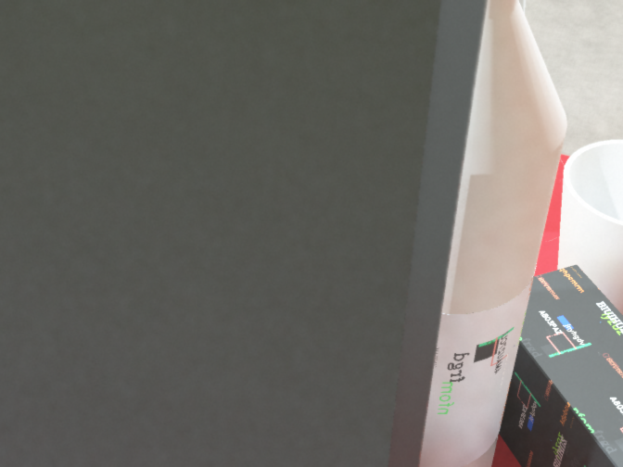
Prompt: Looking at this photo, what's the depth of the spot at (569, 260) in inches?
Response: 24.7 in

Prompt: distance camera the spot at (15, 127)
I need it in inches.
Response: 10.2 in

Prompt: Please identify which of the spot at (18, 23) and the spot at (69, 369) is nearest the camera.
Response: the spot at (18, 23)

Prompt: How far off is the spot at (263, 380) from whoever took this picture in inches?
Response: 11.8 in

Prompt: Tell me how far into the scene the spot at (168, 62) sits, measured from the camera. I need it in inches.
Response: 9.2 in

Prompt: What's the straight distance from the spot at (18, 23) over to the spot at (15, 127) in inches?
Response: 1.3 in

